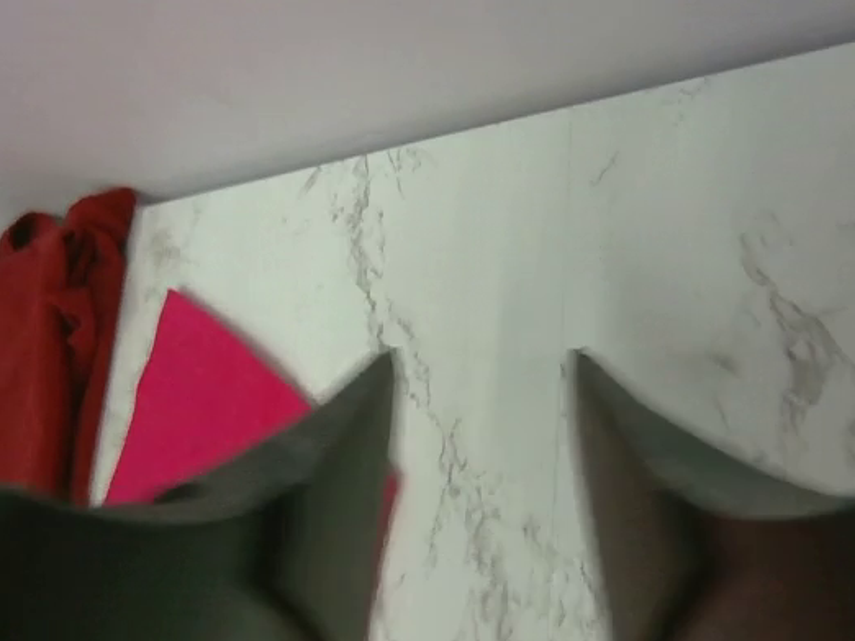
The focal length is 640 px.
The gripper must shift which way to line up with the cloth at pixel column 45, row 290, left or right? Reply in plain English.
In this image, the cloth at pixel column 45, row 290 sits on the gripper's left.
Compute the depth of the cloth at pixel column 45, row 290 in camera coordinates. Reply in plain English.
In camera coordinates, the cloth at pixel column 45, row 290 has a depth of 355 millimeters.
